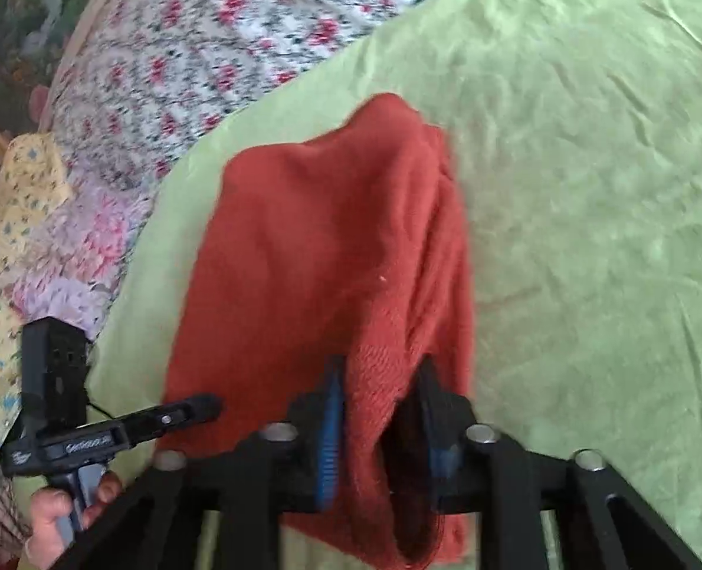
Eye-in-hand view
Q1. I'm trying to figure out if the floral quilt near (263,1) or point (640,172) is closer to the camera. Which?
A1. Point (640,172).

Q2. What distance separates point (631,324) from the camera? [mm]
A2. 103 millimeters.

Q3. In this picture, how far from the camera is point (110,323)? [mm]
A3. 550 millimeters.

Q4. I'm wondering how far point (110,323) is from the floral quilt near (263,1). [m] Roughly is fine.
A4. 0.57 meters.

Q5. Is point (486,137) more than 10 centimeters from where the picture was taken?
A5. Yes.

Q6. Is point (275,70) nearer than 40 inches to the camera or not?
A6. Yes.

